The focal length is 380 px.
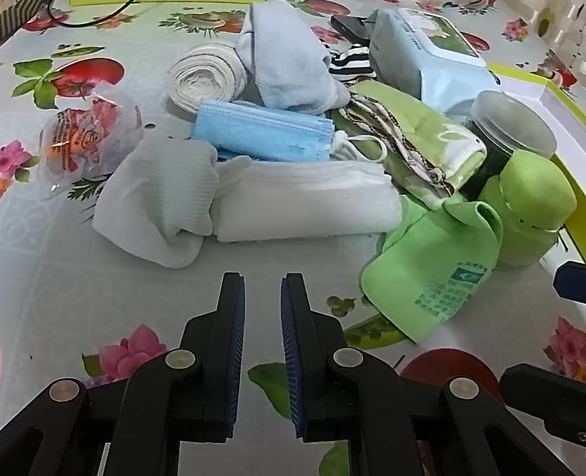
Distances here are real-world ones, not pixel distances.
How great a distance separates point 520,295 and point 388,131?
0.136 meters

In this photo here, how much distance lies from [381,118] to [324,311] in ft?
0.423

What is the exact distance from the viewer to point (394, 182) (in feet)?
0.789

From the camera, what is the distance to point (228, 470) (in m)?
0.129

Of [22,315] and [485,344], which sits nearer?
[22,315]

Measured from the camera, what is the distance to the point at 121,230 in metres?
0.161

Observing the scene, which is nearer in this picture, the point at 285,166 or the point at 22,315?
the point at 22,315

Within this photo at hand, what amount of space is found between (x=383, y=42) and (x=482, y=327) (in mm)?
257

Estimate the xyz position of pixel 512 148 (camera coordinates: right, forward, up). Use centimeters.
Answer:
(14.2, 20.7, 5.2)

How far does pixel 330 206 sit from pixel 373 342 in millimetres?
73

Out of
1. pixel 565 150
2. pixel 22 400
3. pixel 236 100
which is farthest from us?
pixel 565 150

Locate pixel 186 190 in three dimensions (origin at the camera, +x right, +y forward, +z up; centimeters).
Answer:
(-4.8, 16.4, 2.1)

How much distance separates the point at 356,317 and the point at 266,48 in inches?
6.66

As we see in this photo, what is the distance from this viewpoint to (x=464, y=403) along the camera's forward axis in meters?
0.068

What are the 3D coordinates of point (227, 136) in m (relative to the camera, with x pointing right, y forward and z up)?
(-0.038, 0.214, 0.059)

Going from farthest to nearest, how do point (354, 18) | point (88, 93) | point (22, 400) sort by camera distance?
1. point (354, 18)
2. point (88, 93)
3. point (22, 400)

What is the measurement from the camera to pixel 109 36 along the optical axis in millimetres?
316

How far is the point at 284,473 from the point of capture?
0.132 metres

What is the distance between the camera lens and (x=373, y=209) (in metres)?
0.200

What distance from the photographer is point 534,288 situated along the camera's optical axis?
212 mm

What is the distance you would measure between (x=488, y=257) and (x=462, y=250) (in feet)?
0.068

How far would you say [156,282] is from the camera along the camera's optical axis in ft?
0.570

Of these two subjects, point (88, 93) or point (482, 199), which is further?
point (88, 93)
